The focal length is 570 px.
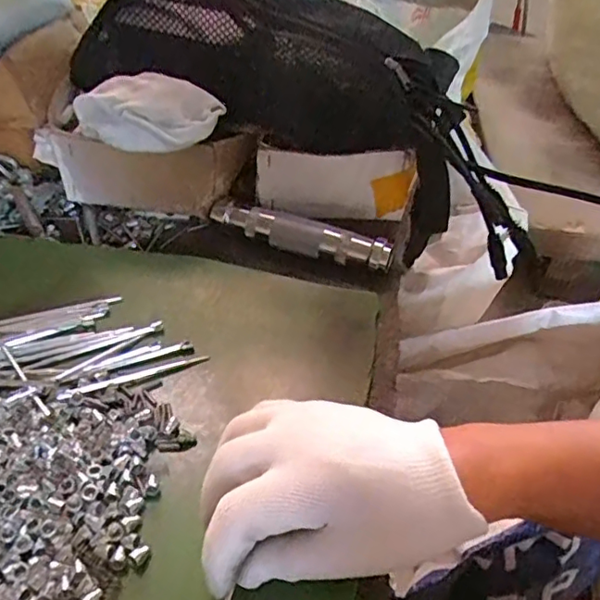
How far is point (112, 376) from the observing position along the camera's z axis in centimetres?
34.3

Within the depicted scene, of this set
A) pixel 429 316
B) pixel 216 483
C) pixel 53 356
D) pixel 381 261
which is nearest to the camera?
pixel 216 483

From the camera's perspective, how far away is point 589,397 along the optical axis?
2.133 feet

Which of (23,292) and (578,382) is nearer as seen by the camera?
(23,292)

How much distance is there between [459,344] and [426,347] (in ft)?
0.117

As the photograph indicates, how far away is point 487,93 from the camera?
147.6 cm

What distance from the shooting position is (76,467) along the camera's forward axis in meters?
0.296

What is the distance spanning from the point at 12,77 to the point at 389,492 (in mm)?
386

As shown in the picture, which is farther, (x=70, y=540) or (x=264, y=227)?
(x=264, y=227)

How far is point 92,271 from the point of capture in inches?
15.92

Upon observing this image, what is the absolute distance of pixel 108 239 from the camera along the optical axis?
0.433 meters

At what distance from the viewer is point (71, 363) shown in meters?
0.350

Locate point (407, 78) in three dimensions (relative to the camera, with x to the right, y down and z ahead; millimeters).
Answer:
(76, -156, 401)

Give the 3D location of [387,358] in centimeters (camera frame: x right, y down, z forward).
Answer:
(5.7, 3.9, 37.4)

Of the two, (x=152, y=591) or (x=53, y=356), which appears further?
(x=53, y=356)

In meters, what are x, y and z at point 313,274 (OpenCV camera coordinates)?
(0.010, -0.019, 0.428)

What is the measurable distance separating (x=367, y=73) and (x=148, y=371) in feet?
0.819

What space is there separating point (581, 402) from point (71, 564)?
578 mm

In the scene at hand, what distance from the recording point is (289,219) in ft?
1.408

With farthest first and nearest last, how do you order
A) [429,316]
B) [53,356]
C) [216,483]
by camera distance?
[429,316] → [53,356] → [216,483]

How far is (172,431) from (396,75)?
281 mm

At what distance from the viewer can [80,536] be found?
274mm

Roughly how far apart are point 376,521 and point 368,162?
0.273 metres
